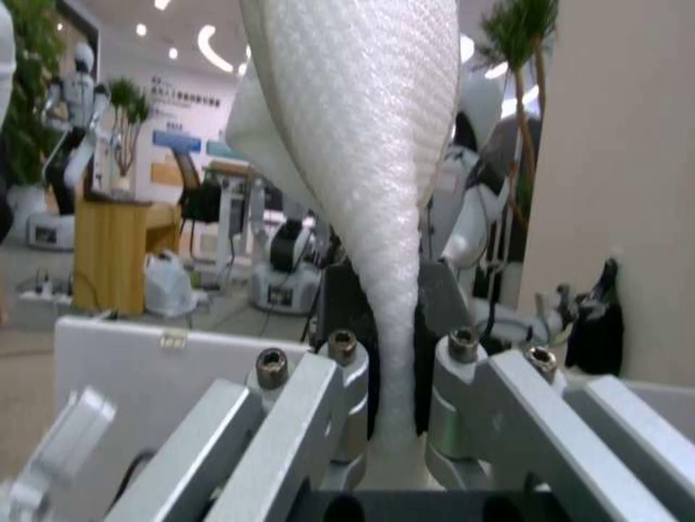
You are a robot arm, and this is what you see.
distance the spot at pixel (568, 213) and the spot at pixel (664, 120)
(in feet) Reply in plain English. Answer: The distance is about 1.5 ft.
How far back from the lens is the spot at pixel (87, 263) (feet)? Reply in plain English. Answer: Its depth is about 6.8 ft.
Is the spot at pixel (664, 120) nearer than 8.2 ft to the camera or not? True or false? Answer: true
I'd like to know the distance between the spot at pixel (662, 211) and the spot at pixel (298, 296). (in feet) Reply in plain English. Answer: I get 6.3 ft.
